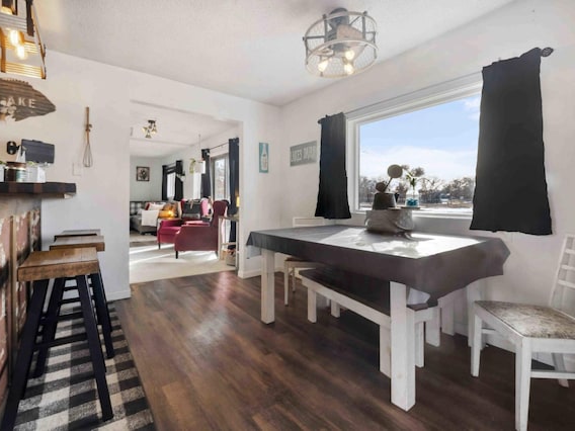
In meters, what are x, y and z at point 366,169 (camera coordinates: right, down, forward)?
(0.87, -0.51, 3.15)

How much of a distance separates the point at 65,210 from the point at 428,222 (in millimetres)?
3265

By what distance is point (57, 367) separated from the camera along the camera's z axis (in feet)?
5.44

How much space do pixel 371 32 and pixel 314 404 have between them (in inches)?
85.0

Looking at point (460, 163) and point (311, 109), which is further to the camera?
point (311, 109)

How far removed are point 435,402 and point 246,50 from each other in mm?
2890

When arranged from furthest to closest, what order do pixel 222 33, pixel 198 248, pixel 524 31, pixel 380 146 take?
1. pixel 198 248
2. pixel 380 146
3. pixel 222 33
4. pixel 524 31

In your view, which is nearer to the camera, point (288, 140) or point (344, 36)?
point (344, 36)

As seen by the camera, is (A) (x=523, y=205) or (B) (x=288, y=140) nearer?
(A) (x=523, y=205)

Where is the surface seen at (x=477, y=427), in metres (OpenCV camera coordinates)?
(0.83, 0.93, 1.26)

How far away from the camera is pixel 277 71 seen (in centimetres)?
298

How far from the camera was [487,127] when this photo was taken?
2.00 m

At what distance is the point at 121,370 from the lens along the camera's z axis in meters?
1.66

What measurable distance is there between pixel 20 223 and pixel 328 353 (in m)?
2.04

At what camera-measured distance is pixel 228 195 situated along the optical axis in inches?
242

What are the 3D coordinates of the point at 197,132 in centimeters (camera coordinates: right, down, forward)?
(-182, -169, 576)

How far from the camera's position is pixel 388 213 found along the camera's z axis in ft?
6.66

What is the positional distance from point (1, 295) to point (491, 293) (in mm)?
2870

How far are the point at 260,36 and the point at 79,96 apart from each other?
180 centimetres

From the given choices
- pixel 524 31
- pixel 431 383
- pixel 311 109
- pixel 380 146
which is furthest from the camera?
pixel 311 109

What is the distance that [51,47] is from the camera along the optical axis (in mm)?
2469

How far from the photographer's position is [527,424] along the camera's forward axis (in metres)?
1.29

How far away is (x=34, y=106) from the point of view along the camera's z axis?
2.46 meters
